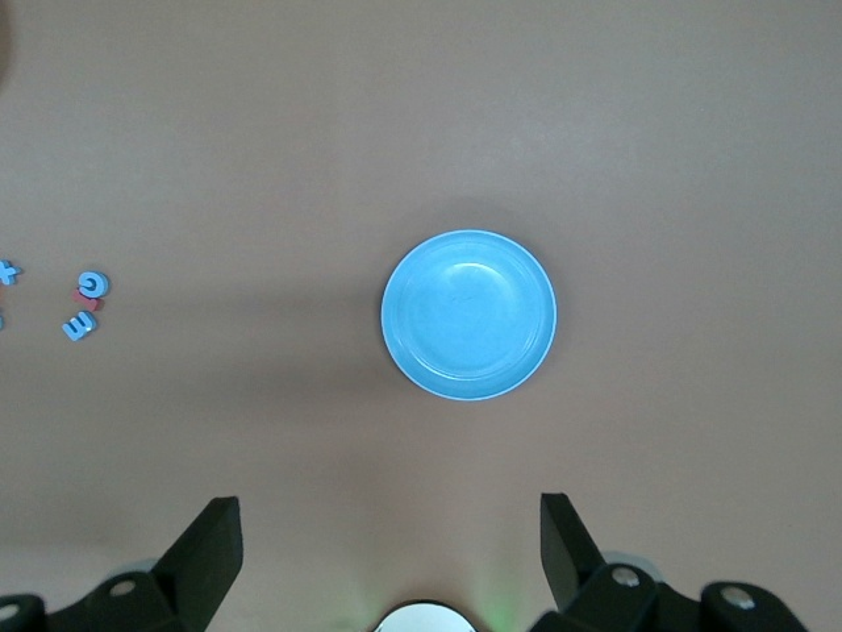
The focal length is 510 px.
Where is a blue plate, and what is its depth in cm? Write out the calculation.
Position in the image: (469, 299)
Edge pixels: (382, 315), (555, 315)
Apparent span = 555 - 382 = 173 px
Physical span ≈ 19.6 cm
Depth = focal length · physical span / apparent span = 510 · 19.6 / 173 = 57.8 cm
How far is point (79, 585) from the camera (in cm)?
70.9
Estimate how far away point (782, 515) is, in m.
0.63
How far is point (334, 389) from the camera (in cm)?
62.7
